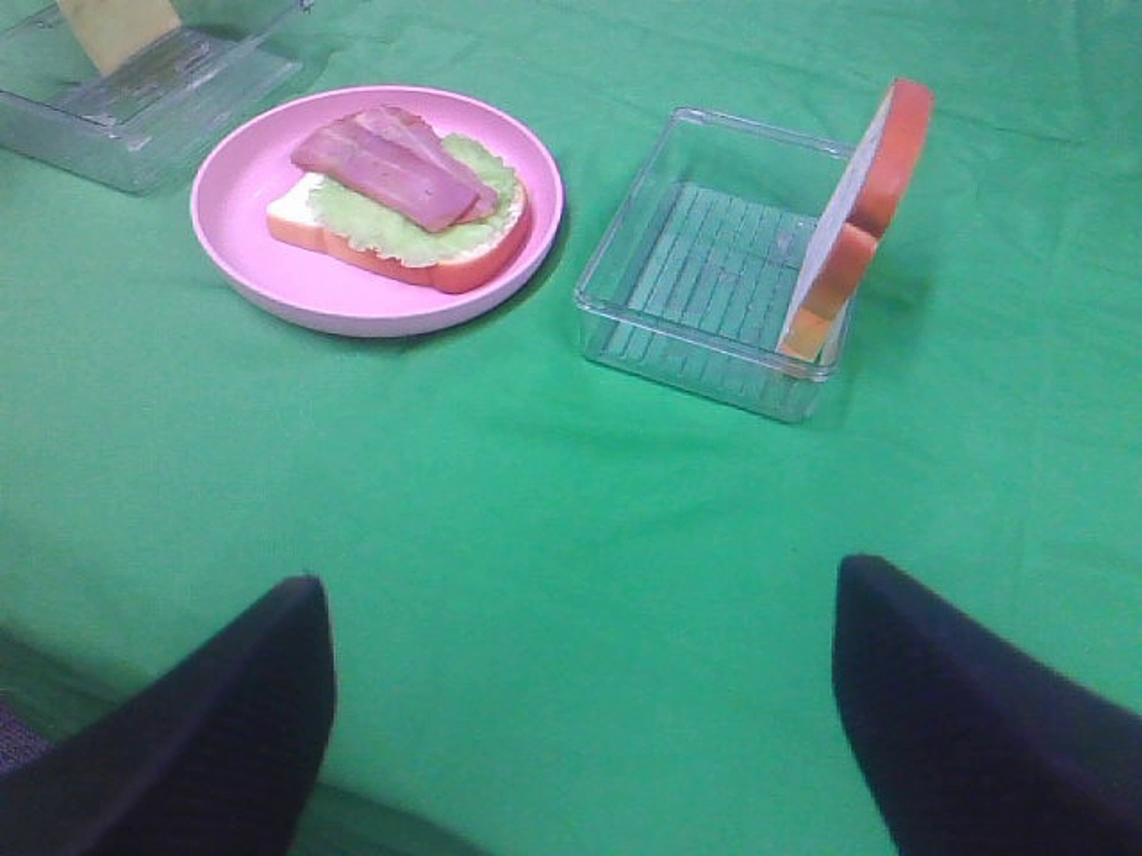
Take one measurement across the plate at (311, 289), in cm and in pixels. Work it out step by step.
Physical size ≈ 20.2 cm
Edges: (191, 211), (561, 211)
Size in pixels = 561 - 191 = 370 px
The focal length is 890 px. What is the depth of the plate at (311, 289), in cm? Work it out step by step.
Distance = focal length · physical size / size in pixels = 890 · 20.2 / 370 = 48.6 cm
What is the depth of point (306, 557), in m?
0.39
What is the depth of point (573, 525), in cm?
40.4
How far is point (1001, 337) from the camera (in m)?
0.50
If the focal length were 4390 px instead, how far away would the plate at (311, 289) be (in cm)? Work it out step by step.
Distance = focal length · physical size / size in pixels = 4390 · 20.2 / 370 = 239.7 cm
